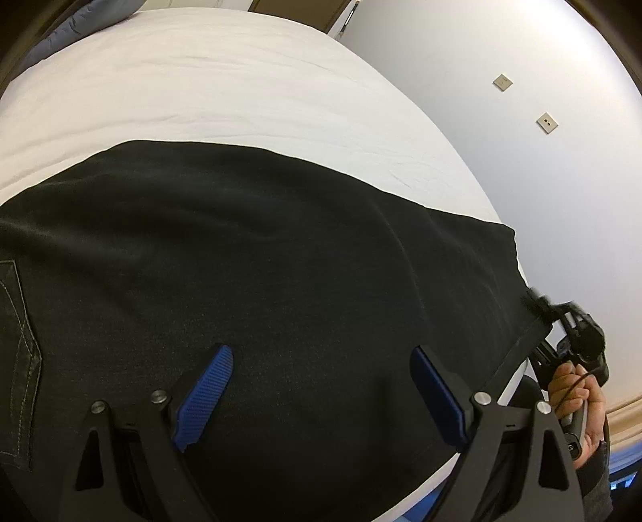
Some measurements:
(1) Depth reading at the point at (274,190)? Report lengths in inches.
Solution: I'd say 6.7 inches.
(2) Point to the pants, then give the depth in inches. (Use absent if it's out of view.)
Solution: (261,256), 5.9 inches
